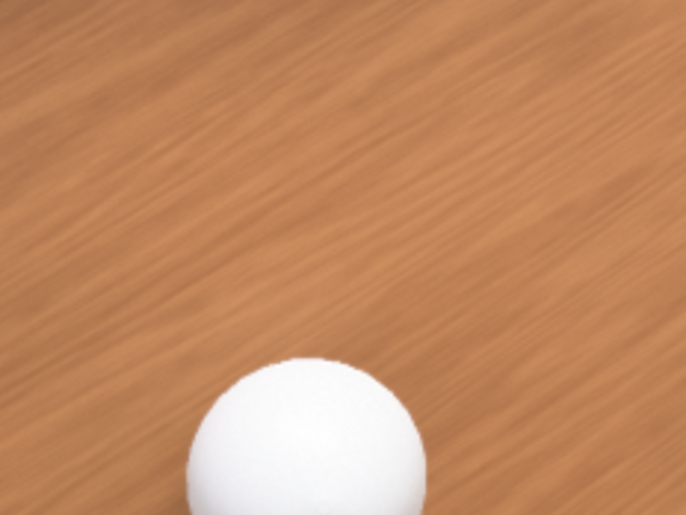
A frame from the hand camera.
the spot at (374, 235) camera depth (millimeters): 273
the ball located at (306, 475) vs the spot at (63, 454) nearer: ball located at (306, 475)
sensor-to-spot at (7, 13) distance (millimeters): 260
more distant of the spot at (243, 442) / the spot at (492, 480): spot at (492, 480)
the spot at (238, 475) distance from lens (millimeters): 234
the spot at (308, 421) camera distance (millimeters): 234
